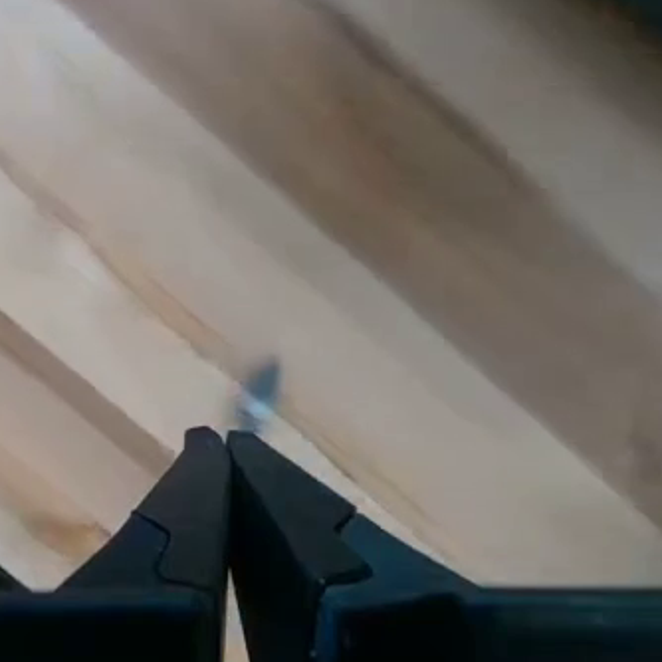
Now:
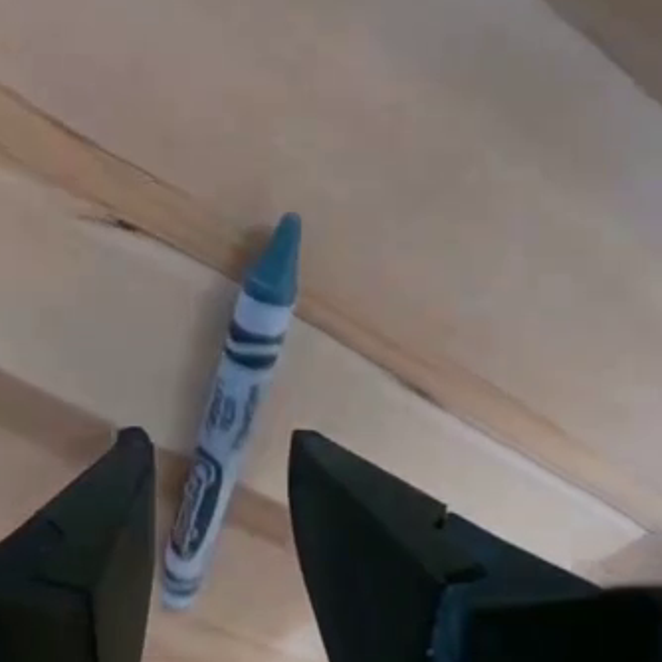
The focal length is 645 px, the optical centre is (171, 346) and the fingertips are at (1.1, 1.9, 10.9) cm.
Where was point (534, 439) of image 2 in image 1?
[397, 505]
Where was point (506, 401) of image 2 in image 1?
[386, 481]
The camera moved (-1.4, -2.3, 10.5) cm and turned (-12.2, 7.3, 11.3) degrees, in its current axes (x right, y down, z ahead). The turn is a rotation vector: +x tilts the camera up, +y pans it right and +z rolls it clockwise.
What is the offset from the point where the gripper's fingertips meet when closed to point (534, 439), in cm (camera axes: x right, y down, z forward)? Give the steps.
In image 1: (397, 505)
Lens distortion: small
Corrected for the turn = (397, 505) rotated by (12.2, -7.3, -11.3) degrees = (316, 326)
Parallax in x = 316 - 534 = -218 px
Pixels from centre = 316 - 171 = 145 px
Depth = (focal length * move right - pixels from centre * move ahead) / parallax = (645 * (-1.4) - 145 * 10.5) / (-218) = (-903 - 1522.5) / (-218) = -2425.5 / (-218) = 11.1 cm
Right of the camera = (x - centre x) * depth / focal length = (534 - 171) * 11.1 / 645 = 6.2 cm
Down from the camera = (y - centre y) * depth / focal length = (439 - 346) * 11.1 / 645 = 1.6 cm
Offset = (right, down, depth) - fingertips = (6.2, 1.6, 11.1) - (1.1, 1.9, 10.9) = (5.1, -0.3, 0.2) cm
Between the fingers? no
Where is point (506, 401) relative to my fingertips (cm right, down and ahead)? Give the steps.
In image 1: (386, 481)
Lens distortion: small
Corrected for the turn = (386, 481) rotated by (12.2, -7.3, -11.3) degrees = (304, 306)
Parallax in x = 304 - 506 = -202 px
Pixels from centre = 304 - 171 = 133 px
Depth = (focal length * move right - pixels from centre * move ahead) / parallax = (645 * (-1.4) - 133 * 10.5) / (-202) = (-903 - 1396.5) / (-202) = -2299.5 / (-202) = 11.4 cm
Right of the camera = (x - centre x) * depth / focal length = (506 - 171) * 11.4 / 645 = 5.9 cm
Down from the camera = (y - centre y) * depth / focal length = (401 - 346) * 11.4 / 645 = 1.0 cm
Offset = (right, down, depth) - fingertips = (5.9, 1.0, 11.4) - (1.1, 1.9, 10.9) = (4.8, -0.9, 0.5) cm
Between the fingers? maybe
